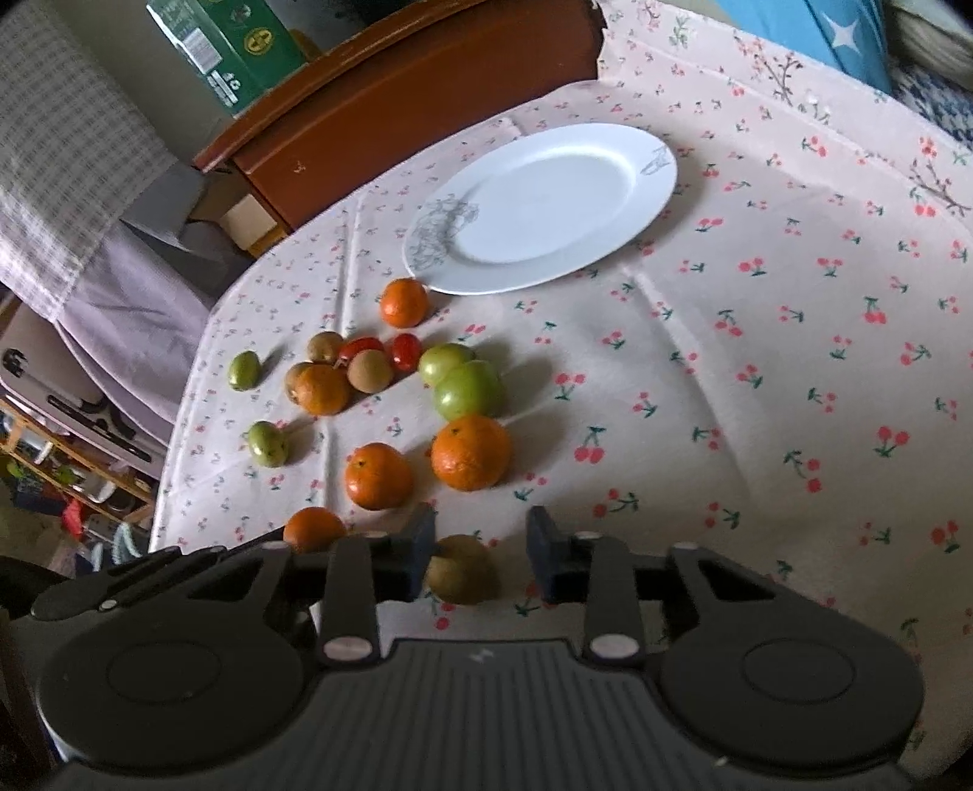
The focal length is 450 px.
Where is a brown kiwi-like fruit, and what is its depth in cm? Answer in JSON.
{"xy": [461, 575], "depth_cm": 15.6}
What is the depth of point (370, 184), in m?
0.459
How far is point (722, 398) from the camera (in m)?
0.165
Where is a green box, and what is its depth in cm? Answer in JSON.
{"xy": [258, 64], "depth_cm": 32.0}
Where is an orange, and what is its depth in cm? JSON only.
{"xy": [471, 451], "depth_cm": 18.1}
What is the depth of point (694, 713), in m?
0.041
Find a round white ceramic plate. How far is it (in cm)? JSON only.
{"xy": [555, 199], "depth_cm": 29.0}
